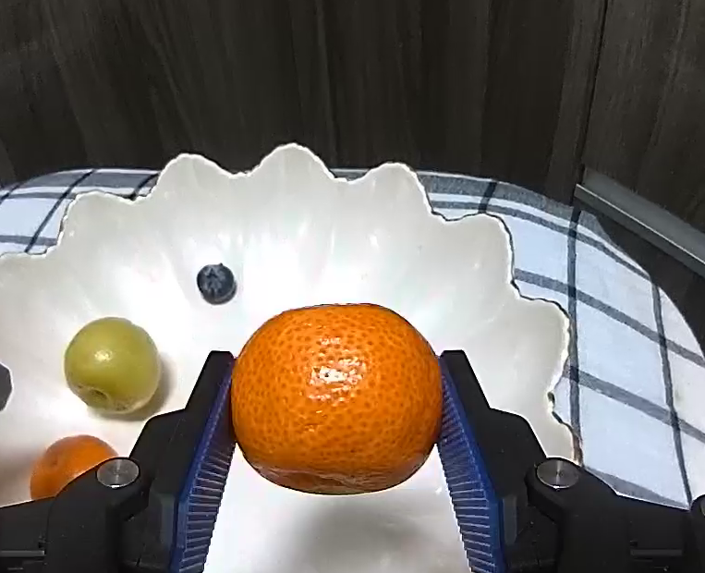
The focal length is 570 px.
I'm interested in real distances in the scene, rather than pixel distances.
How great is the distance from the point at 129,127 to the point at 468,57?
1.245ft

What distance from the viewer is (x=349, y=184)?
305mm

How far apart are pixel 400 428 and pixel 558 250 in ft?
0.86

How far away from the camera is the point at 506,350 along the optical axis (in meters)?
0.24

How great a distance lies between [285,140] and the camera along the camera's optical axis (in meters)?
0.75

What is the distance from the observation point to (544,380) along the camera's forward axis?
0.704 feet

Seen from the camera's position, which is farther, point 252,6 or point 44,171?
point 252,6

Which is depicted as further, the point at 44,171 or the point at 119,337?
the point at 44,171

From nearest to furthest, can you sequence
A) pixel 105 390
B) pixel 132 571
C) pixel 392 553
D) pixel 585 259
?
1. pixel 132 571
2. pixel 392 553
3. pixel 105 390
4. pixel 585 259

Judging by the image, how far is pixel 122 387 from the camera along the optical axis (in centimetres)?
24.9

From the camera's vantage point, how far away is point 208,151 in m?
0.68

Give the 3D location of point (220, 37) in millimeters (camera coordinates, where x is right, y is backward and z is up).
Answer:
(-153, -599, 284)

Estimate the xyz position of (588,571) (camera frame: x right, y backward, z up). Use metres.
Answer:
(0.030, -0.062, -0.037)

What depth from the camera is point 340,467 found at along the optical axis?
0.332 ft

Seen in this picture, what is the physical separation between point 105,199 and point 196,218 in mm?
54

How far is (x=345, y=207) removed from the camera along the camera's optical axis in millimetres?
306

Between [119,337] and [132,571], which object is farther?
[119,337]

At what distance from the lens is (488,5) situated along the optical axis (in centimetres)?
46.1

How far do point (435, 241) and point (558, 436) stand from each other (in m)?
0.12

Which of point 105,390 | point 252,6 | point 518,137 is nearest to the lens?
point 105,390

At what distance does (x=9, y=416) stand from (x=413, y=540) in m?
0.20

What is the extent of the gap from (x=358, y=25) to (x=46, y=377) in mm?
532

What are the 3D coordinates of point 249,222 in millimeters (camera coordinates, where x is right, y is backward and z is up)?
(-58, -320, 36)
